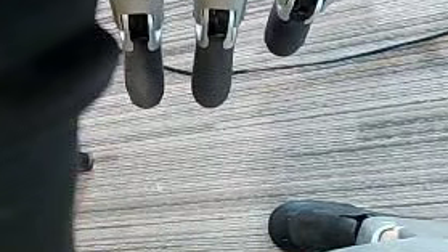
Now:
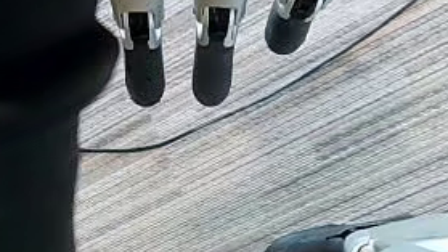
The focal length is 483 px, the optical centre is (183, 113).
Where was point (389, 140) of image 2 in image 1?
[438, 143]
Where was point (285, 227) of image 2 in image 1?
[302, 192]
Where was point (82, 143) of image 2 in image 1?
hidden
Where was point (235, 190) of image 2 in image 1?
[266, 141]
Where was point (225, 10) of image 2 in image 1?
on the gripper
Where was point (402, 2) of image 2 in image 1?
out of view
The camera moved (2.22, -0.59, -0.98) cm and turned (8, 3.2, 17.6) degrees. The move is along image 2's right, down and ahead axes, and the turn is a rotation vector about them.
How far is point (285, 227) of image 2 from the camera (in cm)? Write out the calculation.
Same point in image 1: (302, 192)
Lens distortion: small
With the camera's turn undone = (302, 192) rotated by (-8, -3.2, -17.6) degrees = (306, 224)
Disparity in x = 306 - 285 = 21 px
Pixels from centre = 306 - 183 = 123 px
Depth = (focal length * move right - pixels from centre * move ahead) / disparity = (483 * 2.22 - 123 * (-0.98)) / 21 = (1072.26 - (-120.54)) / 21 = 1192.8 / 21 = 56.8 cm
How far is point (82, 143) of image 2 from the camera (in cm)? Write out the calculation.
Same point in image 1: hidden, so can't triangulate
Estimated depth ≈ 66.8 cm
